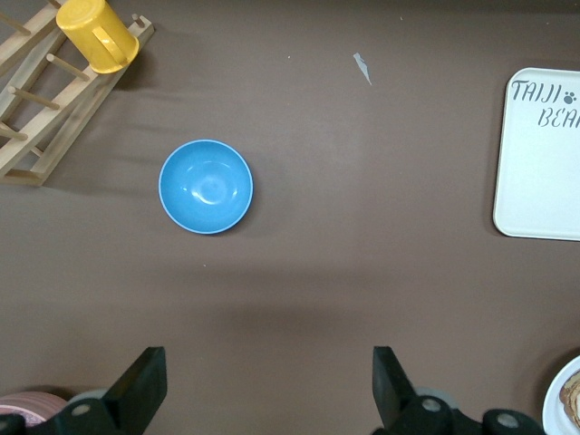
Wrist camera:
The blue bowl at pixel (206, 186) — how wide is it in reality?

13.4 cm

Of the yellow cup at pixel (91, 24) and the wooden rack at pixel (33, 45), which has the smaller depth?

the yellow cup

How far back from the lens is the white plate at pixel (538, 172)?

56.2 cm

